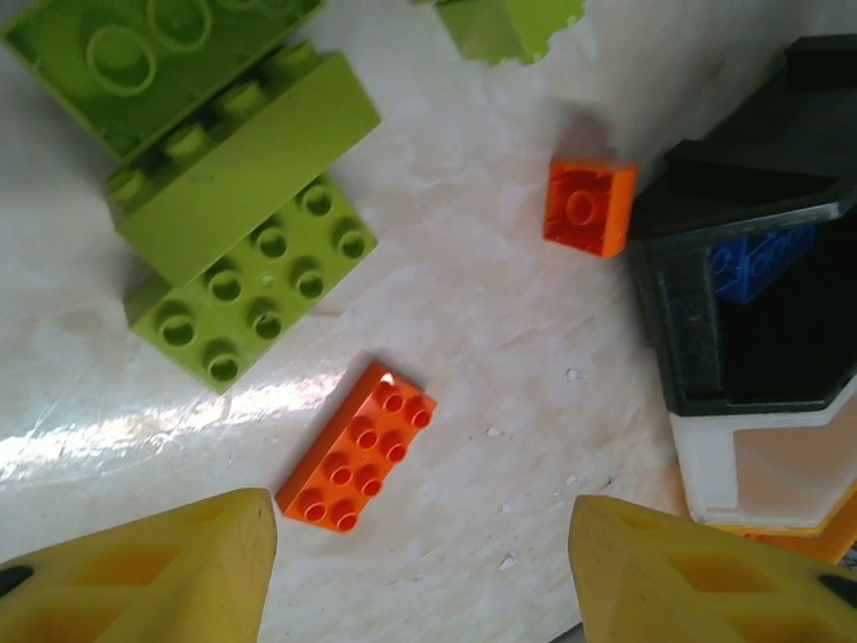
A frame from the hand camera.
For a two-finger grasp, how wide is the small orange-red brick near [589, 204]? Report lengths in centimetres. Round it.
about 3 centimetres

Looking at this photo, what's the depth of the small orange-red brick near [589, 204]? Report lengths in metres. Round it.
about 0.19 metres

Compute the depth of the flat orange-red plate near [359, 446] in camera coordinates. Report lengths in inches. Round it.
about 7 inches

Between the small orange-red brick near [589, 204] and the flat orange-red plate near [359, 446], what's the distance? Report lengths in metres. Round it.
about 0.12 metres

